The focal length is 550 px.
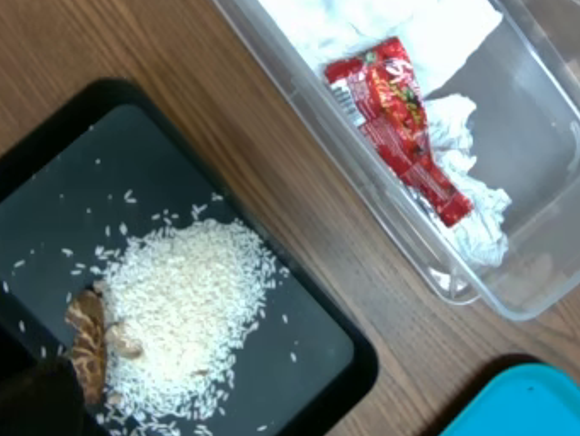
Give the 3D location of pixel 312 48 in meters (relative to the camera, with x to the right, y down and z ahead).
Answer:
(0.016, -0.118, 0.382)

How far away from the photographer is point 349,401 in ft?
1.31

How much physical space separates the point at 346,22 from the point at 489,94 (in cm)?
12.5

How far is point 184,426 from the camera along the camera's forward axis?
403 millimetres

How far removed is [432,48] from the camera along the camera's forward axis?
1.273ft

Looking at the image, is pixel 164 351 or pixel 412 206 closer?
pixel 412 206

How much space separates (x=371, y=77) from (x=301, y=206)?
0.10m

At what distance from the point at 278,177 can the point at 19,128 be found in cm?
17.9

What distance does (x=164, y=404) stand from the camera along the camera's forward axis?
401mm

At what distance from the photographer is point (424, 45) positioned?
387 mm

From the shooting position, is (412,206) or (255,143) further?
(255,143)

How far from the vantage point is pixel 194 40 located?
15.74 inches

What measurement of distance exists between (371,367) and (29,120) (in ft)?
0.97

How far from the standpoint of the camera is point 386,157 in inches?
14.63

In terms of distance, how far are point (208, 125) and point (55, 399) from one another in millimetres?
324

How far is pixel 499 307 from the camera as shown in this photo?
0.32m

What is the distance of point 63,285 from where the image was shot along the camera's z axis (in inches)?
15.62

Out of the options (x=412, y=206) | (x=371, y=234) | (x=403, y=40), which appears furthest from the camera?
(x=371, y=234)

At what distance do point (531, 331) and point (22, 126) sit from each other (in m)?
0.40

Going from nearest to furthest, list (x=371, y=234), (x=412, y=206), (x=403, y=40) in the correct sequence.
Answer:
1. (x=412, y=206)
2. (x=403, y=40)
3. (x=371, y=234)

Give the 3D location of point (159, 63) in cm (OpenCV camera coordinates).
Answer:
(-9.2, -10.9, 39.9)

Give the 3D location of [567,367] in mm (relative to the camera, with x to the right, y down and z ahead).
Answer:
(220, 118, 421)
